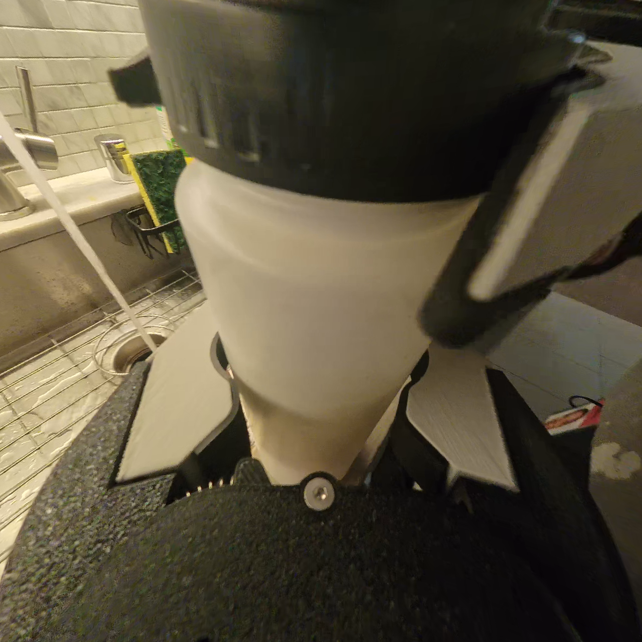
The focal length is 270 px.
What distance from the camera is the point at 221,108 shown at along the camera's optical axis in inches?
1.39

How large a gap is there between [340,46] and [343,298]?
38 mm

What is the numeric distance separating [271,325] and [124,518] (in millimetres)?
47

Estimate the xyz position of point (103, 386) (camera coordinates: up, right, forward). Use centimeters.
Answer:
(-9.5, -31.8, 39.4)

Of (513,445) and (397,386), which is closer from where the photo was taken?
(513,445)

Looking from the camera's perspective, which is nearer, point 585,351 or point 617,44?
point 617,44

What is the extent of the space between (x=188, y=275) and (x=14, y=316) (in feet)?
0.818

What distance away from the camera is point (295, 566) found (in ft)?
0.140

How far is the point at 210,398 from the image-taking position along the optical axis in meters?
0.076

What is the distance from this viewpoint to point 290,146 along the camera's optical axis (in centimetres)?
3.5

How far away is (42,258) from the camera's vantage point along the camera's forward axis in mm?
377

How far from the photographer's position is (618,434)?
6.06 inches

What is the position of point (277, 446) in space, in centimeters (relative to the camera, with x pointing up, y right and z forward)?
(-5.4, -1.9, 11.6)

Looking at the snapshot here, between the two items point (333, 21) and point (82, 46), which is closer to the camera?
point (333, 21)

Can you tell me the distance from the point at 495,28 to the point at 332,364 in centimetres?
6.3

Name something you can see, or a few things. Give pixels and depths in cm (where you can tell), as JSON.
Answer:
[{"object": "green-yellow sponge", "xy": [159, 194], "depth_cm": 43.6}, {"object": "wire grid", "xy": [45, 382]}, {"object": "white plastic bottle", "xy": [323, 292], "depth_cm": 5.7}, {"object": "steel sink", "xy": [41, 278], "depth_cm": 38.7}]

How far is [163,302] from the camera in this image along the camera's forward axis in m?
0.509

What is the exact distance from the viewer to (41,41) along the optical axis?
1.182ft
